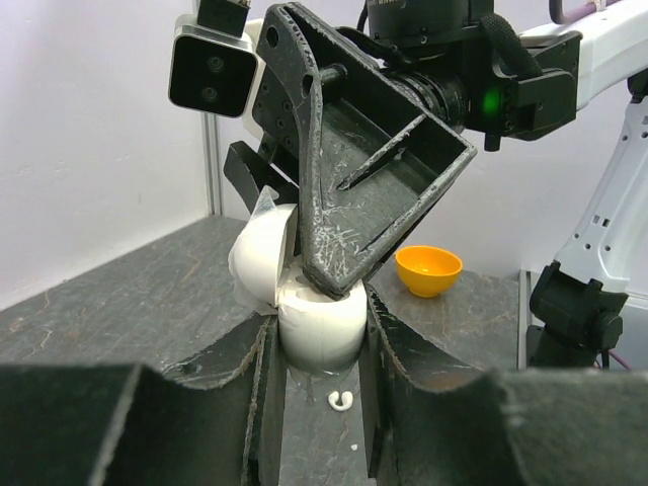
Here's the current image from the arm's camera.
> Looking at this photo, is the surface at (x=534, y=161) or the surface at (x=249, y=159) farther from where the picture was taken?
The surface at (x=534, y=161)
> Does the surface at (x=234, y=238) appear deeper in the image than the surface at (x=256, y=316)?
Yes
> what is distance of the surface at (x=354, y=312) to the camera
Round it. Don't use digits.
Ten centimetres
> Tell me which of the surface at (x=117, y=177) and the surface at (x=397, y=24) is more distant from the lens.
The surface at (x=117, y=177)
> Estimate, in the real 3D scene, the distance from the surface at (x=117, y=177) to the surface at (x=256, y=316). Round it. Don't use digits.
Seventy-six centimetres
